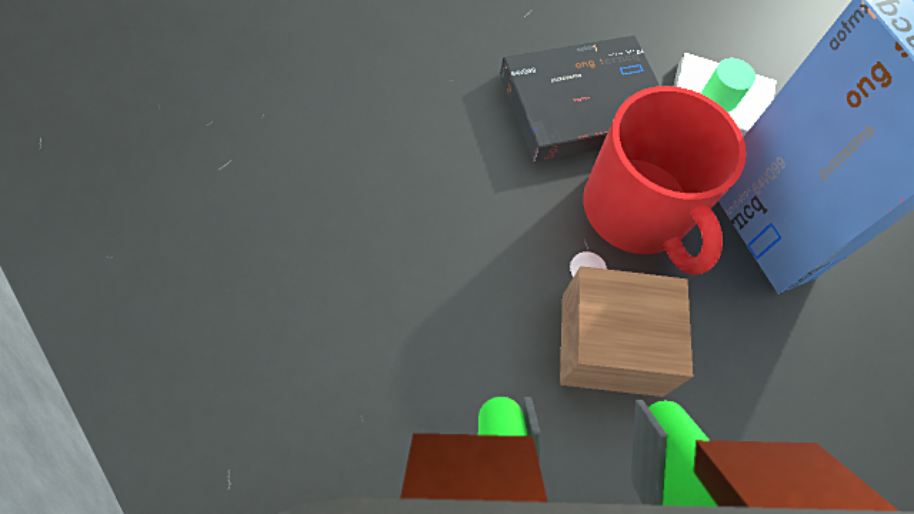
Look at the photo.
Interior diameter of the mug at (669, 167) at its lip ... 6.5 cm
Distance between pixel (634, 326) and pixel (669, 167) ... 13.0 cm
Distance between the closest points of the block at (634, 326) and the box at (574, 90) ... 9.0 cm
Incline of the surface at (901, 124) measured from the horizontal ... 90 deg
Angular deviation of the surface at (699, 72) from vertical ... 90 deg
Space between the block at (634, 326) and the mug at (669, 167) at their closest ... 1.2 cm
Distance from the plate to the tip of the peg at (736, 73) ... 2.3 cm
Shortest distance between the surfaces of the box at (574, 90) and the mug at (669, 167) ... 0.9 cm
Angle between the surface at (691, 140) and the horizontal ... 88 deg
